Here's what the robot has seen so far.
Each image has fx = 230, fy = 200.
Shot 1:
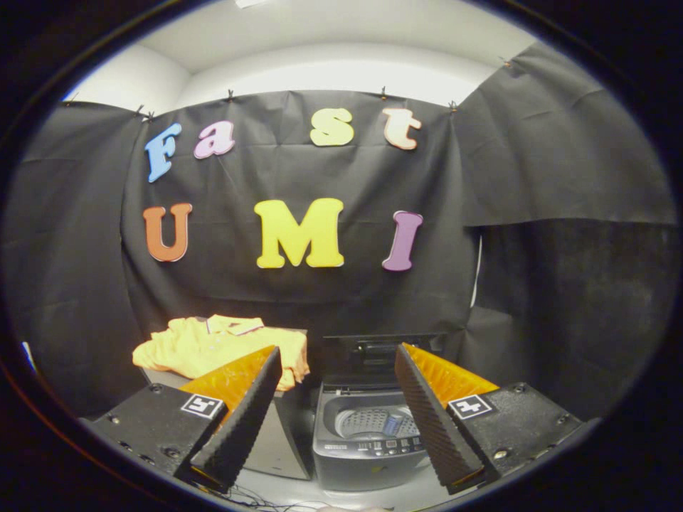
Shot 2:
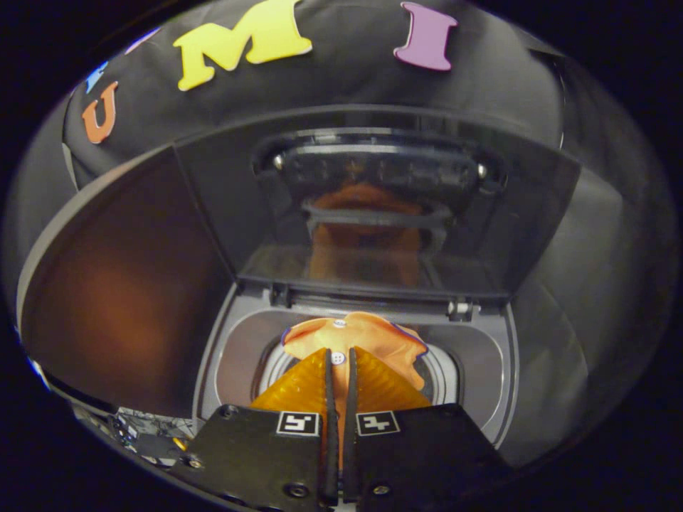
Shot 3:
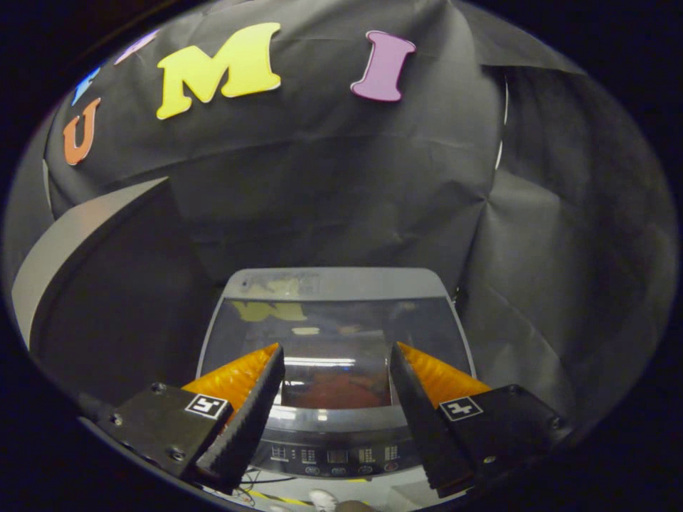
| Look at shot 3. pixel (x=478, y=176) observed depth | 56.6 centimetres. |
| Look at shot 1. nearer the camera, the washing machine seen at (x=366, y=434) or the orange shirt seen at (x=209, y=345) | The orange shirt. |
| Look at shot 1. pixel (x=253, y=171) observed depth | 94.7 centimetres. |
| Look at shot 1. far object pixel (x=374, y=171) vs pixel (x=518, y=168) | Pixel (x=374, y=171). |
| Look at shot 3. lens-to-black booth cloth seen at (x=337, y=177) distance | 58.2 centimetres. |
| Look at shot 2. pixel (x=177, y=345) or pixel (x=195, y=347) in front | Pixel (x=177, y=345). |
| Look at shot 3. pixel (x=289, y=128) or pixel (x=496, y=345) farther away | Pixel (x=496, y=345). |
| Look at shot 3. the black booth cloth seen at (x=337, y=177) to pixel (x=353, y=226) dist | 17.1 centimetres. |
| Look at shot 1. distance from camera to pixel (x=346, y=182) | 98.2 centimetres. |
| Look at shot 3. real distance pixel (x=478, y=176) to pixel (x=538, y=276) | 38.0 centimetres. |
